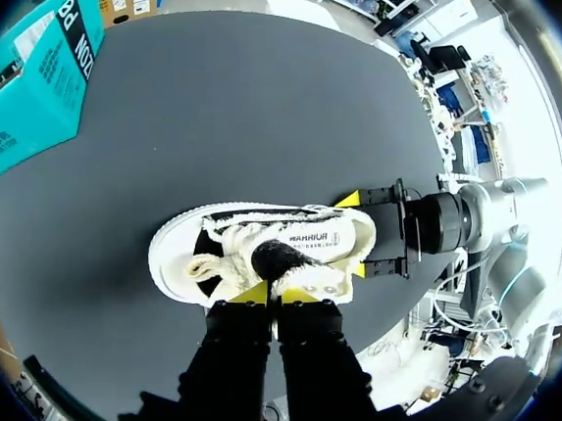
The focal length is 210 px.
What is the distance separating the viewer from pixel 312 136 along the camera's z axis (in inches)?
11.31

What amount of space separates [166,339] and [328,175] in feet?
1.007

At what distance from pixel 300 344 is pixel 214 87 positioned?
0.292 metres

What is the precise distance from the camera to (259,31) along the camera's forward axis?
0.275 meters

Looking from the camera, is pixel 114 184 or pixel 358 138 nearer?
pixel 114 184

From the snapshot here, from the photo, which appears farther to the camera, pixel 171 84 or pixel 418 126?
pixel 418 126

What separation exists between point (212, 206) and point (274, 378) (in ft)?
0.846

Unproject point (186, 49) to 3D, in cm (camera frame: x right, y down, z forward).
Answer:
(-14.2, -24.7, 22.1)

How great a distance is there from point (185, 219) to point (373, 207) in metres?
0.283

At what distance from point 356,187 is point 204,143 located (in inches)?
9.09

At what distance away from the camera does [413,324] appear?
140.2cm

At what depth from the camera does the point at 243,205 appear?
0.687 ft

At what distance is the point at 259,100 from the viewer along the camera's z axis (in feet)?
0.851

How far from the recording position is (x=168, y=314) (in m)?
0.189

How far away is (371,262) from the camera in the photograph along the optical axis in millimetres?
246

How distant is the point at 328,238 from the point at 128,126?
0.285 metres

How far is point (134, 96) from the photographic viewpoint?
0.621 ft

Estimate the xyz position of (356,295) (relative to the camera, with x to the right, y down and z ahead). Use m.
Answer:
(0.120, 0.134, 0.294)

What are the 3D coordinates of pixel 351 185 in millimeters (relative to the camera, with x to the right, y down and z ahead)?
(110, -39, 308)

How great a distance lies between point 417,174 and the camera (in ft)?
1.321

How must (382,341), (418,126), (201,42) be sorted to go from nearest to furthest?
(201,42), (418,126), (382,341)

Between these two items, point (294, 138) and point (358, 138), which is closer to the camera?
point (294, 138)

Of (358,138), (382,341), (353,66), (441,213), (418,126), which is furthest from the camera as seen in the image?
(382,341)
